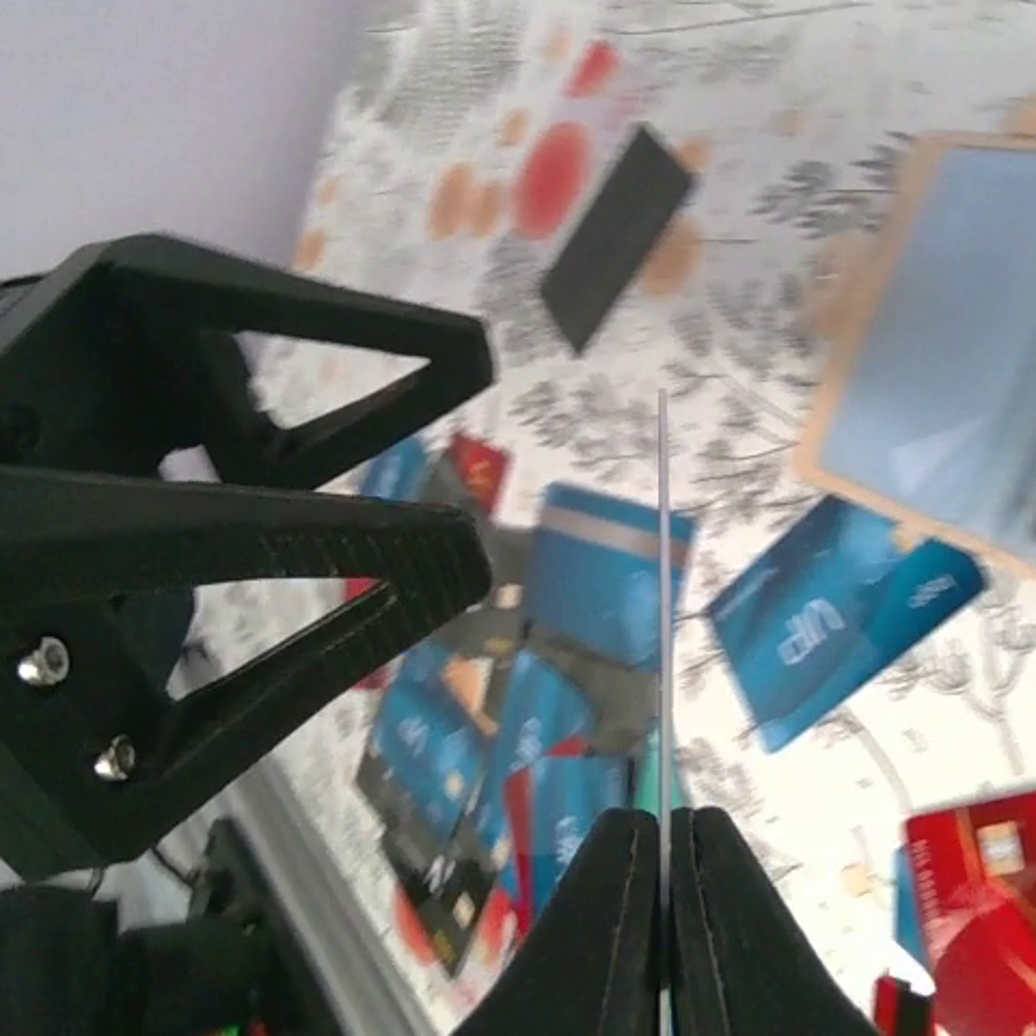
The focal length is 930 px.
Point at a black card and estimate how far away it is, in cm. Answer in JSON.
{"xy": [644, 193], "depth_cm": 36.3}
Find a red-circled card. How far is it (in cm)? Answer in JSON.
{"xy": [1026, 894], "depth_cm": 21.1}
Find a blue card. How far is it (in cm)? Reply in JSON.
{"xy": [834, 603], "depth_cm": 26.7}
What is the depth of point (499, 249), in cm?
43.5
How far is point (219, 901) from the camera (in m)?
0.518
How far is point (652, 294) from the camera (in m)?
0.349
